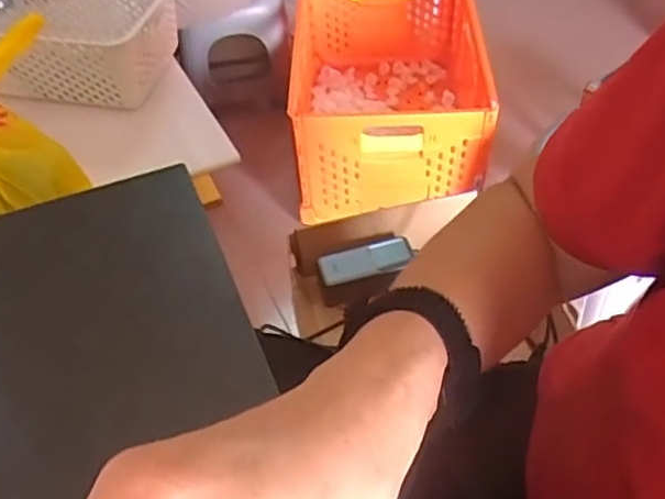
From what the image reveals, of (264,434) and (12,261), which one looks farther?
(12,261)

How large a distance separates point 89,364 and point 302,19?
1.31 metres

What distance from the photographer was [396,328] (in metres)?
0.25

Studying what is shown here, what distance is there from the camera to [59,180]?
74.9 cm

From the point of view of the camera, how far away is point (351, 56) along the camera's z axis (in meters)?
1.89

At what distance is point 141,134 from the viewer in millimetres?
908

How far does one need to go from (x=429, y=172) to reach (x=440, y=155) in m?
0.04

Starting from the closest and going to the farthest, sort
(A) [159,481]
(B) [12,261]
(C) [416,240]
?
(A) [159,481] → (B) [12,261] → (C) [416,240]

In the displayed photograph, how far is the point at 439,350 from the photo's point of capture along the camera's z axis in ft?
0.79

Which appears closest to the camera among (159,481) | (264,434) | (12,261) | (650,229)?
(159,481)

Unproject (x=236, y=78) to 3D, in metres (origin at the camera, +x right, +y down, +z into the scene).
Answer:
(-0.252, -0.448, 1.749)

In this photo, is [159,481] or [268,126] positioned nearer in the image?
[159,481]

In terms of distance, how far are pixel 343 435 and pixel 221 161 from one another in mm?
719

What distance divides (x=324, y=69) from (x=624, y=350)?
5.402 ft

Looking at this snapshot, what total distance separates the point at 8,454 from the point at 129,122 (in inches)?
18.13

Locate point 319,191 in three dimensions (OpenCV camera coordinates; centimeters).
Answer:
(-2.8, -12.2, 139.9)

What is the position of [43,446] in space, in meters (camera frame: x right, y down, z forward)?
(-0.302, 0.207, 0.687)

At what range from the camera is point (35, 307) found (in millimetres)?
670

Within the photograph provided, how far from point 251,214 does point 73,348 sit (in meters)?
0.81

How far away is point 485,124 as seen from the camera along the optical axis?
126.3cm

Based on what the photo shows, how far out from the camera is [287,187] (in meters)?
1.67

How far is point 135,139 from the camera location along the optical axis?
900mm

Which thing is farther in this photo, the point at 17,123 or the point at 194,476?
the point at 17,123
